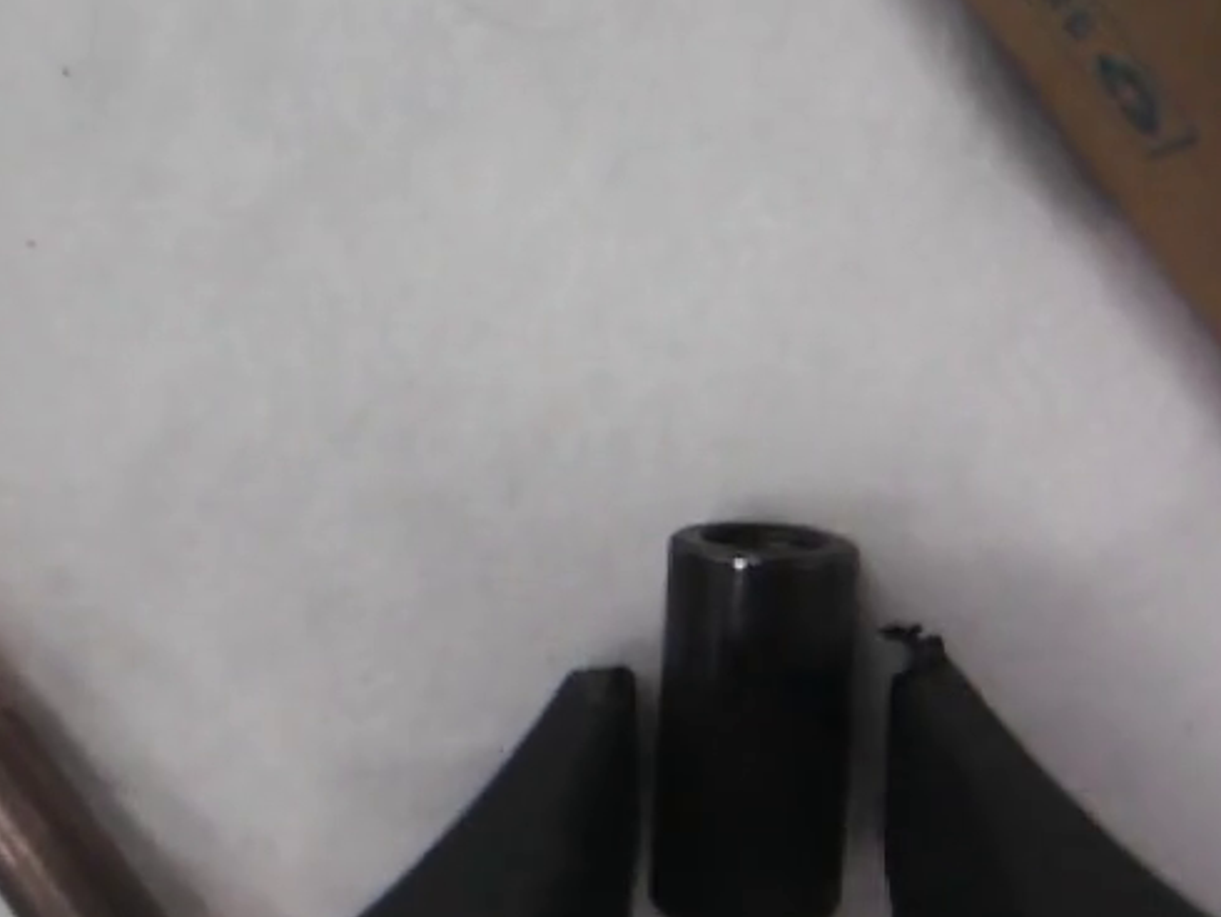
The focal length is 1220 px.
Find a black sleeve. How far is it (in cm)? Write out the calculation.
Position in the image: (753, 756)
Opposite edges: (655, 723), (854, 738)
Apparent size = √((854 - 655)² + (738 - 723)²) = 200 px
Actual size ≈ 1.9 cm
Distance from the camera = focal length · actual size / apparent size = 1220 · 1.9 / 200 = 11.6 cm
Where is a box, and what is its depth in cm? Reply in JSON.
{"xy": [1189, 158], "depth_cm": 10.1}
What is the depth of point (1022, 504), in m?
0.130
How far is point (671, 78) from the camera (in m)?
0.126
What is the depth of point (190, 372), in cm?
12.6
